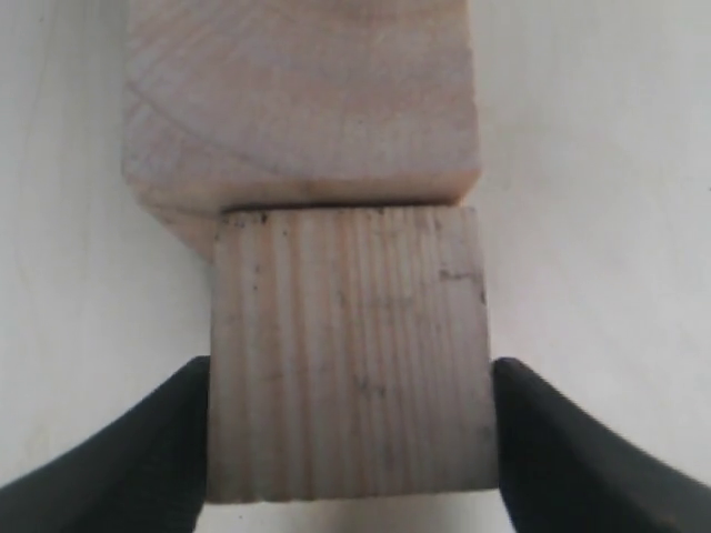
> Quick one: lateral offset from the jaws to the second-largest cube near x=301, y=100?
left 0.8 centimeters
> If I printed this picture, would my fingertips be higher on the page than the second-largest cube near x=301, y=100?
no
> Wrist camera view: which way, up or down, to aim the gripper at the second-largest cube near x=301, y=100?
up
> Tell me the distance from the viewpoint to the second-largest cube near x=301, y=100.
approx. 9.0 centimeters
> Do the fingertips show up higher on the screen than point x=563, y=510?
yes
